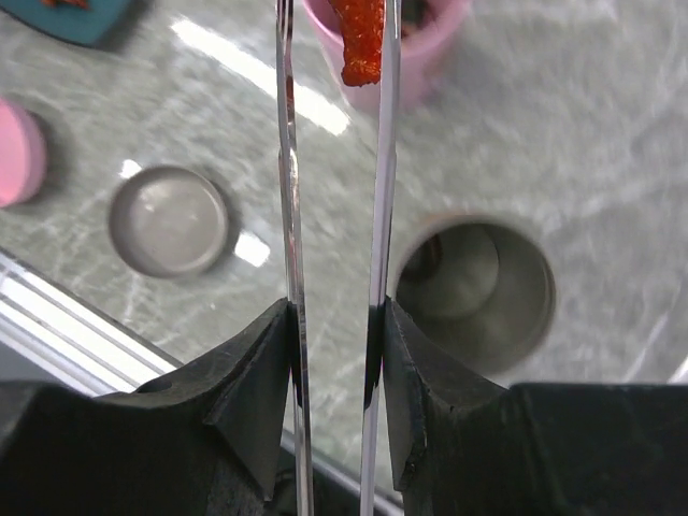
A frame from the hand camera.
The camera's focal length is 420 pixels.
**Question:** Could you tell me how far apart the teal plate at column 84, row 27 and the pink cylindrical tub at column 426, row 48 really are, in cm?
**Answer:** roughly 34.7 cm

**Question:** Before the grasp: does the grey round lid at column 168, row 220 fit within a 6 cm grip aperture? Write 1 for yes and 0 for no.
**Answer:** 0

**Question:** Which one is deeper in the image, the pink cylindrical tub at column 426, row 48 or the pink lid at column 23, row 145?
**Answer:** That's the pink lid.

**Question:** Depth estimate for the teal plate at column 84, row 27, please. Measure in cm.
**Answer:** Depth: 40.3 cm.

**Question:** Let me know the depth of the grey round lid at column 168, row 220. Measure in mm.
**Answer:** The camera is 434 mm from the grey round lid at column 168, row 220.

